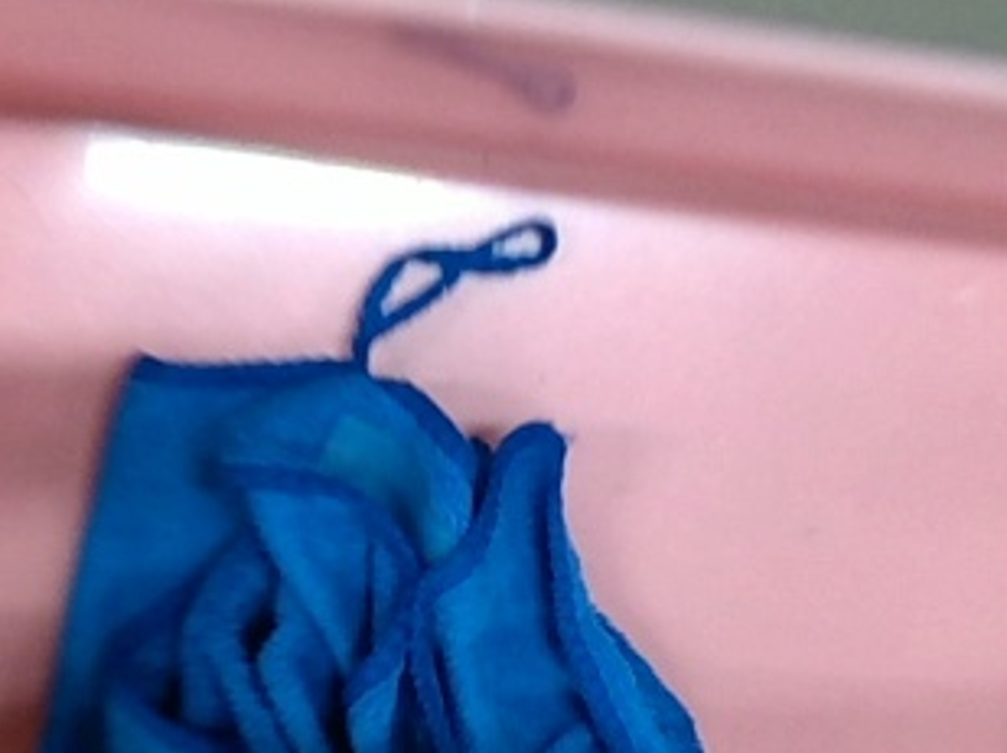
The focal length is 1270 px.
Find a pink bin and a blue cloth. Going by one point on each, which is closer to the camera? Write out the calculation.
Pink bin: pixel (959, 379), depth ≈ 27.3 cm
Blue cloth: pixel (350, 715), depth ≈ 23.1 cm
Comparison: 23.1 < 27.3
Closer: blue cloth
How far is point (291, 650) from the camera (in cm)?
23.3
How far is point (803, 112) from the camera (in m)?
0.189
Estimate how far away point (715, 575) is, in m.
0.274
